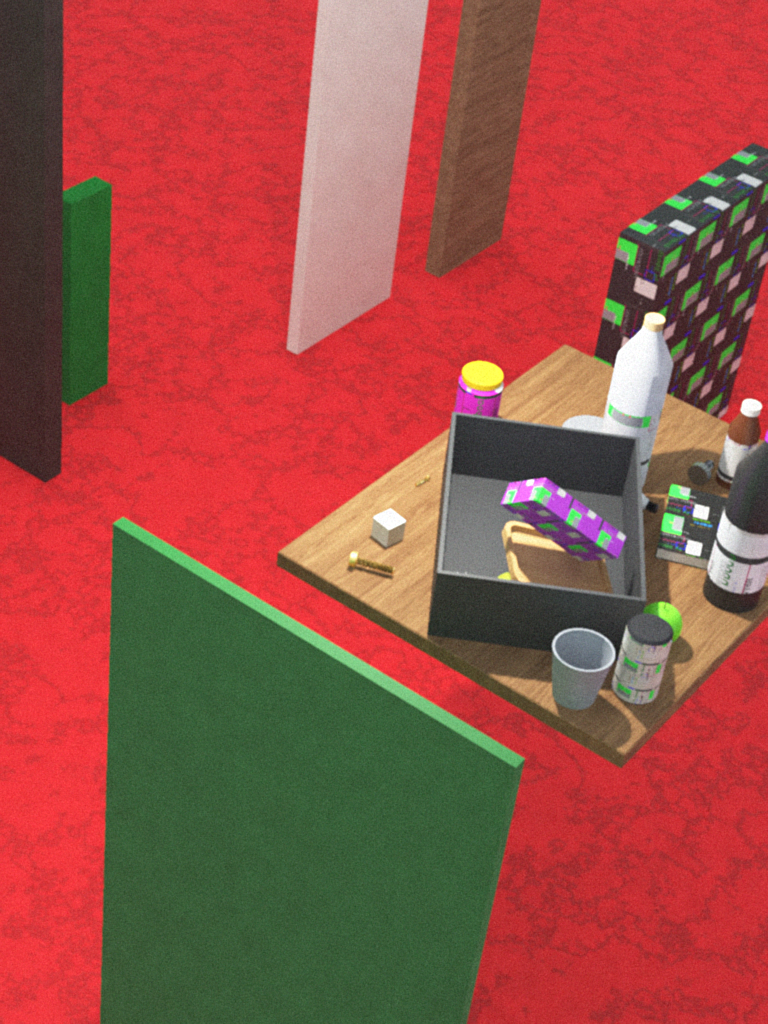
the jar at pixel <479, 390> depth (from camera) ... 3.09 metres.
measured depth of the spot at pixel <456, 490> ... 3.06 metres.
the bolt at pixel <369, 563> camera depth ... 2.87 metres.
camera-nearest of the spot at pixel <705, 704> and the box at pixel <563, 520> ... The box at pixel <563, 520>.
